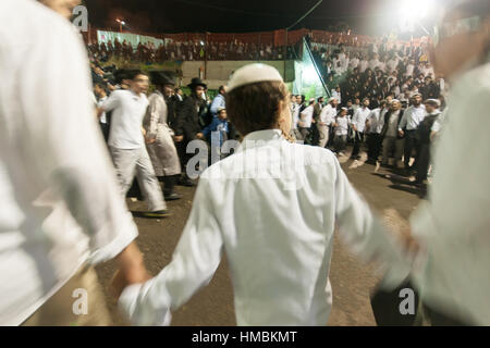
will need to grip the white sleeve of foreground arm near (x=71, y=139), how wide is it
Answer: 158 mm
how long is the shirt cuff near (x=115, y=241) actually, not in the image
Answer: 131 mm
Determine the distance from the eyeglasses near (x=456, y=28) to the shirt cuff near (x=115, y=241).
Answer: 992 mm
